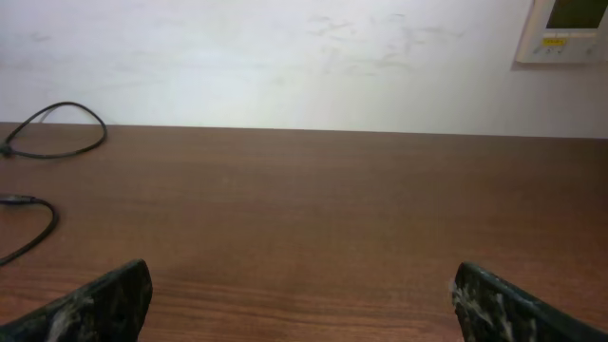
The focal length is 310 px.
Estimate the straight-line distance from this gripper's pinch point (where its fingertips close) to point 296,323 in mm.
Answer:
197

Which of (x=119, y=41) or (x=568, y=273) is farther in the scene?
(x=119, y=41)

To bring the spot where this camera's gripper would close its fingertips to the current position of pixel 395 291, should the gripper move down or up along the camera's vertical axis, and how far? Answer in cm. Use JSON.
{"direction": "down", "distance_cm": 8.1}

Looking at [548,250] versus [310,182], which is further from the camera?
[310,182]

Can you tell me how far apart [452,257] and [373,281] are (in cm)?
9.7

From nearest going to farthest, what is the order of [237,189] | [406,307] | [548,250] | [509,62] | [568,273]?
[406,307] < [568,273] < [548,250] < [237,189] < [509,62]

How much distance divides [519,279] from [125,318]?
0.35 meters

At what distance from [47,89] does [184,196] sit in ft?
1.50

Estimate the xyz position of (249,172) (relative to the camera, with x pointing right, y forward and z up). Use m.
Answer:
(-0.082, 0.489, -0.004)

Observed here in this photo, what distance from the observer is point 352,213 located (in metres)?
0.40

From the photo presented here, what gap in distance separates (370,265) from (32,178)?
523mm

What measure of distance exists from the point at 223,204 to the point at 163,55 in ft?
1.15

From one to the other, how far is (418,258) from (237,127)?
0.45 metres

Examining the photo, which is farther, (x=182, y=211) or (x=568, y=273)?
(x=182, y=211)

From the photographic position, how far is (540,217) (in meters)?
0.39

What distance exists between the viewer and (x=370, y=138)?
1.969 ft

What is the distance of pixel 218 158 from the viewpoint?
1.742ft

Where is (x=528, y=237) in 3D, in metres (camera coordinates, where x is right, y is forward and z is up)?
(0.268, 0.359, -0.079)

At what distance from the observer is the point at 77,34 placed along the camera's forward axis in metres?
0.57

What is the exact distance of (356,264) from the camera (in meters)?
0.32

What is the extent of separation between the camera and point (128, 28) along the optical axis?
0.56 metres

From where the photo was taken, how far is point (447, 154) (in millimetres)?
543

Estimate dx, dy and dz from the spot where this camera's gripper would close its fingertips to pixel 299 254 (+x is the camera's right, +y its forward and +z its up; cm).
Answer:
(-0.2, 24.2, -5.7)

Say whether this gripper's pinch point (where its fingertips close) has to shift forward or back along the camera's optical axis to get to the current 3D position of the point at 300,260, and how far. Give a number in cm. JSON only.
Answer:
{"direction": "forward", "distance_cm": 23.3}

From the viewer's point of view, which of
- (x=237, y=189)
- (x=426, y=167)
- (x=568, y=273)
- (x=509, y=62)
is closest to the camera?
(x=568, y=273)

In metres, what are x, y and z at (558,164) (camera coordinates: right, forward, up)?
(0.429, 0.509, 0.008)

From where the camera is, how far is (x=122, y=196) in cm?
43.2
